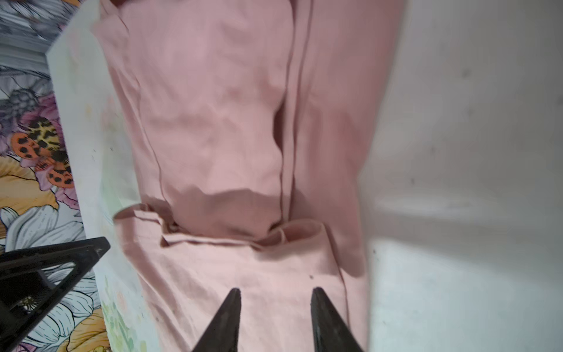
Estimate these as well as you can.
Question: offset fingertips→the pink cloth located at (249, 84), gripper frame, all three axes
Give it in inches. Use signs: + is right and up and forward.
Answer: -0.6, 3.3, 2.8

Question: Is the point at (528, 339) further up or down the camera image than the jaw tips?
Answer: down

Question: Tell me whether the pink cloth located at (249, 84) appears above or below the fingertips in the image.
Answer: above

